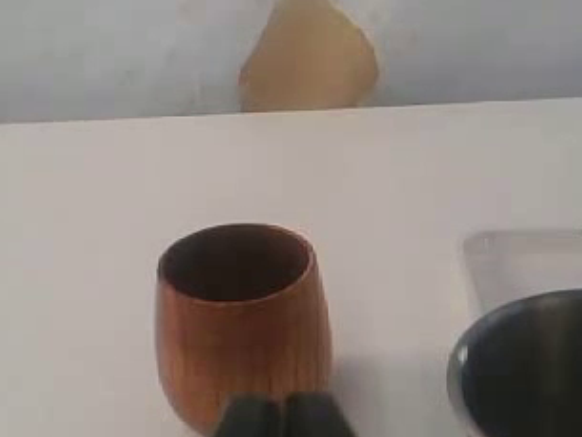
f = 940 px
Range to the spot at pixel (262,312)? I'd say 35.5 cm.
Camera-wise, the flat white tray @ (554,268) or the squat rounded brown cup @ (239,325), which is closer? The squat rounded brown cup is the nearer one.
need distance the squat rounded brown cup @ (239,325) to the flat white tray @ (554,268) Approximately 22.9 cm.
